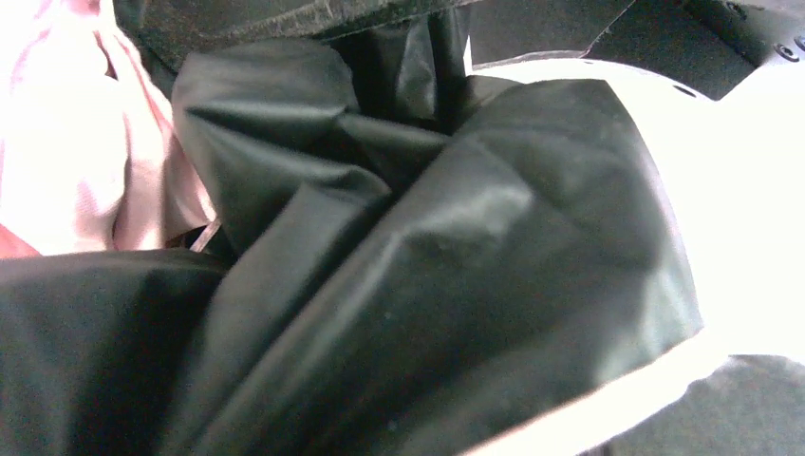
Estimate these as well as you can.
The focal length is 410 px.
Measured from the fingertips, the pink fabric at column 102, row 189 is 90 millimetres away.
